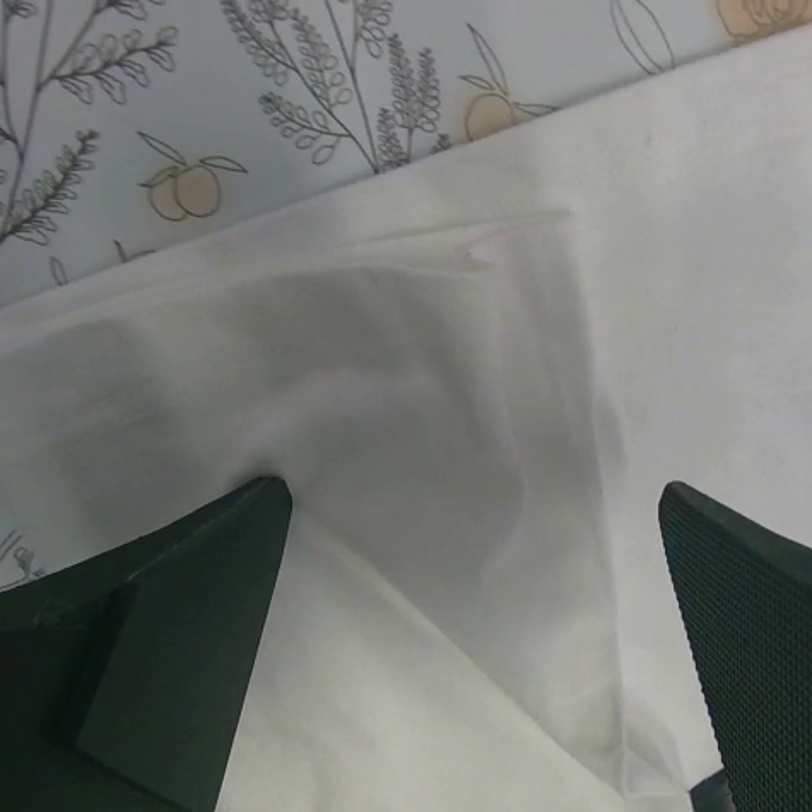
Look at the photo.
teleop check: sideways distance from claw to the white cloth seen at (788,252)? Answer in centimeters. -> right: 7.6 centimetres
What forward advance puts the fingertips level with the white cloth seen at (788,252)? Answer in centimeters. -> 5.0 centimetres
